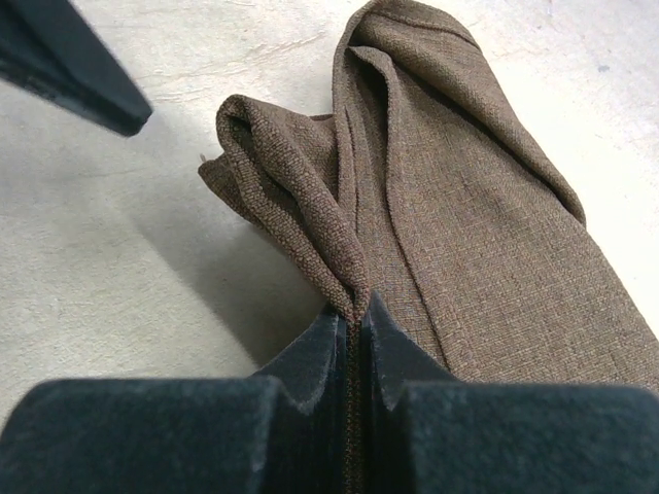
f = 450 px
Operator: Say the depth of the point at 132,334. Report lengths in centimetres. Reply in plain English.
Robot: Looking through the camera, the point at 132,334 is about 14 cm away.
Operator: Compute the depth of the point at 526,69 in camera coordinates. Report lengths in centimetres. Reply in plain English.
Robot: The depth of the point at 526,69 is 24 cm.
Operator: Is it the case that the point at 562,372 is closer to the camera than the point at 293,380? Return a boolean.
Robot: false
